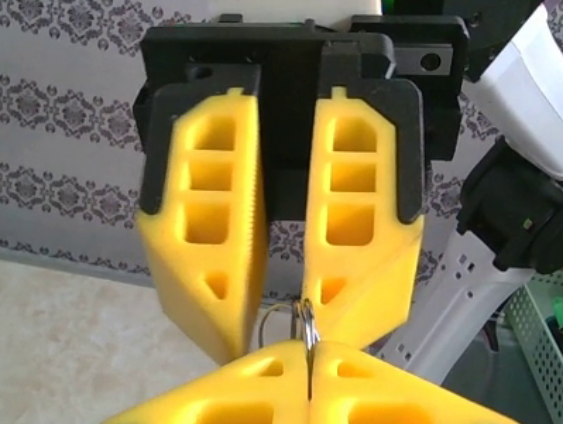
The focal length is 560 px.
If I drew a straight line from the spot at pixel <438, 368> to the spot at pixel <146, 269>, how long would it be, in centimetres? approx. 51.9 cm
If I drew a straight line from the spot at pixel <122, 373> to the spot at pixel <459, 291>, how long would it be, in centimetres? approx. 41.9 cm
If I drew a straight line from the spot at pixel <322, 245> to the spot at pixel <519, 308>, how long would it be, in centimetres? approx. 85.9 cm
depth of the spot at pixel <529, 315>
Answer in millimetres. approx. 850 mm
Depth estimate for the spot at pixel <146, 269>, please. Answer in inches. approx. 34.9 in
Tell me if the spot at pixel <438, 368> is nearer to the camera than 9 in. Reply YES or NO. NO
